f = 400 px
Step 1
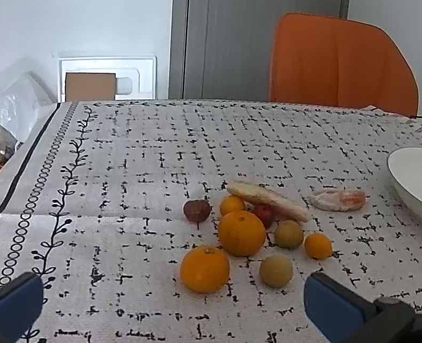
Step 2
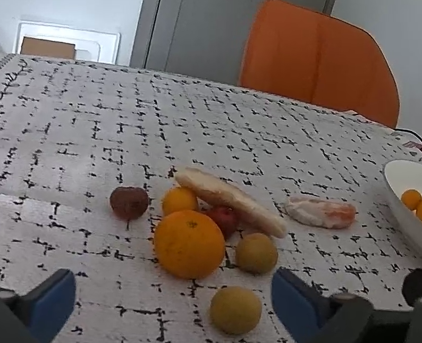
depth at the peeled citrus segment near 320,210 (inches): 12.5
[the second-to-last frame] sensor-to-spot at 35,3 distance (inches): 62.6
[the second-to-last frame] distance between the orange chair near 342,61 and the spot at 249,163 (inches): 26.3
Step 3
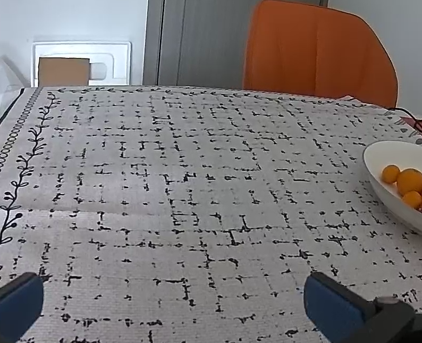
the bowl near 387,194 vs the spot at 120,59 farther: spot at 120,59
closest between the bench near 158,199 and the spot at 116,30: bench near 158,199
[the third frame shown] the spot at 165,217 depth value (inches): 14.1
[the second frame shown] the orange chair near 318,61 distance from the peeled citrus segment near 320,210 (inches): 27.6
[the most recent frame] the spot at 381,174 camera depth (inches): 18.3
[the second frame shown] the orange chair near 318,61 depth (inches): 36.5
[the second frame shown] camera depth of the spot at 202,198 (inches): 10.8
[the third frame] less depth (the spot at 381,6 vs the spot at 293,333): spot at 293,333
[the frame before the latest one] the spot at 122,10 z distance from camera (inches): 63.2
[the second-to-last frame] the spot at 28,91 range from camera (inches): 15.8
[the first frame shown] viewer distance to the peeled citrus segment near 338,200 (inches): 16.5
